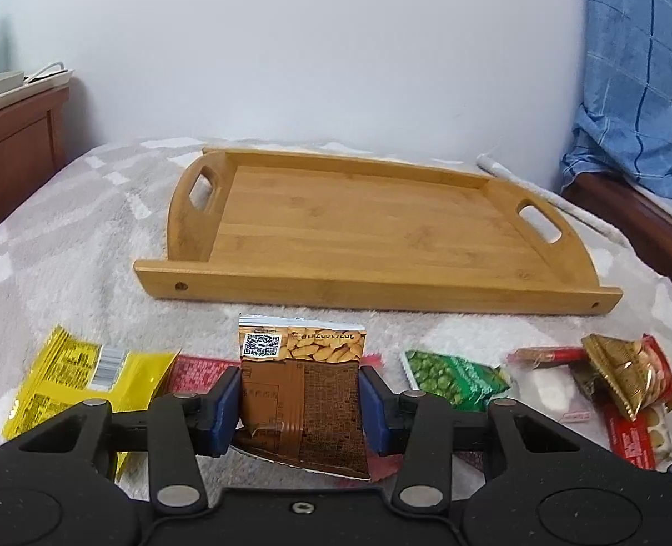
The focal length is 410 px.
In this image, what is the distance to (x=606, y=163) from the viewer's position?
0.673 m

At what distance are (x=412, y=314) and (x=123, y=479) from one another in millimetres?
207

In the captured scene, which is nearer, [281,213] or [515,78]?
[281,213]

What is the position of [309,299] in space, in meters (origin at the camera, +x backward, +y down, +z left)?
(-0.265, 0.017, 0.017)

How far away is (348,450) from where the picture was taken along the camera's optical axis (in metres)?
0.133

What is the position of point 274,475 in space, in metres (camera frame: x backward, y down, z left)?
(-0.170, 0.092, 0.026)

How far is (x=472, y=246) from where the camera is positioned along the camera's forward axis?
1.181ft

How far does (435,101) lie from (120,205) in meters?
0.570

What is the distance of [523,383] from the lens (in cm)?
22.5

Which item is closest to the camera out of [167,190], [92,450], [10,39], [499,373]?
[92,450]

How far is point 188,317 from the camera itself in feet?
0.812

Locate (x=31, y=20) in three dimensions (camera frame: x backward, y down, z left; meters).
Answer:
(-0.486, -0.461, 0.532)

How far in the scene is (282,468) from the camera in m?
0.173

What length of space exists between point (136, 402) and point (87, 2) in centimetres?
69.9

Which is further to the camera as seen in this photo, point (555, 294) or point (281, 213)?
point (281, 213)

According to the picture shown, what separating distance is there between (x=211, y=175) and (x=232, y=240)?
107mm

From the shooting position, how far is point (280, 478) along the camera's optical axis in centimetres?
16.8

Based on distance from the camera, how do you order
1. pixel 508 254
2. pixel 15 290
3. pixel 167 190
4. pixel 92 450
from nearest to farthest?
1. pixel 92 450
2. pixel 15 290
3. pixel 508 254
4. pixel 167 190

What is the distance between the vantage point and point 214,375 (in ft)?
0.685

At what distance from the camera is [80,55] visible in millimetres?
550

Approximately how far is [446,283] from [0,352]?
0.301 meters

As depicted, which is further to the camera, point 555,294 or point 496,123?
point 496,123

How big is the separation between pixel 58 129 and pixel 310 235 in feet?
1.628
